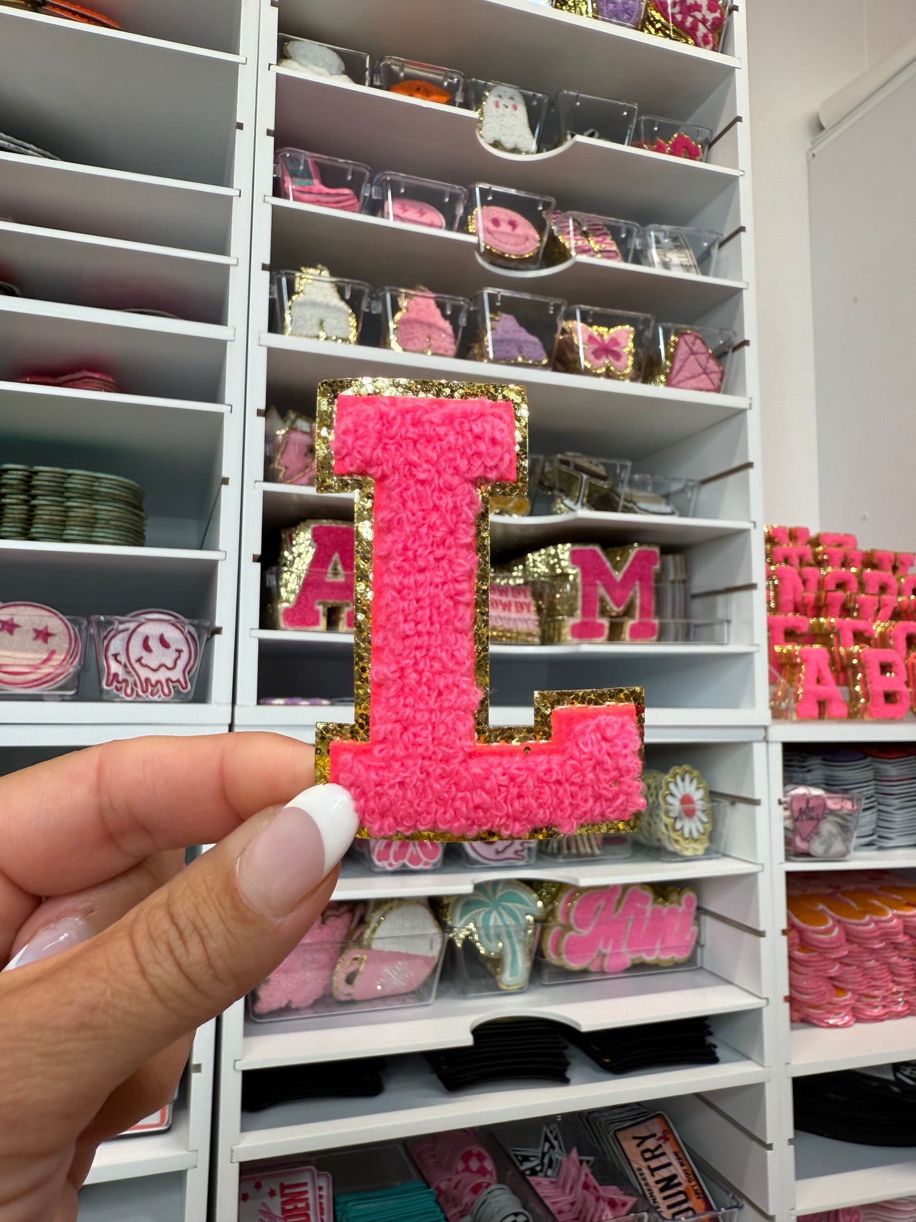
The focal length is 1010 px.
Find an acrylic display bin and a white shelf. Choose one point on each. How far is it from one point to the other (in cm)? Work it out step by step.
Acrylic display bin: pixel (355, 963), depth ≈ 65.5 cm
White shelf: pixel (466, 1107), depth ≈ 63.8 cm
Offset across the image ≈ 11.1 cm
Depth offset = 65.5 - 63.8 = 1.7 cm
Straight-line distance = sqrt(offset across the image^2 + depth offset^2) = sqrt(11.1^2 + 1.7^2) = 11.2 cm
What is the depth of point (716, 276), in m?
0.80
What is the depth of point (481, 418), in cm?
29.5
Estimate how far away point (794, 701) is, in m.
0.76
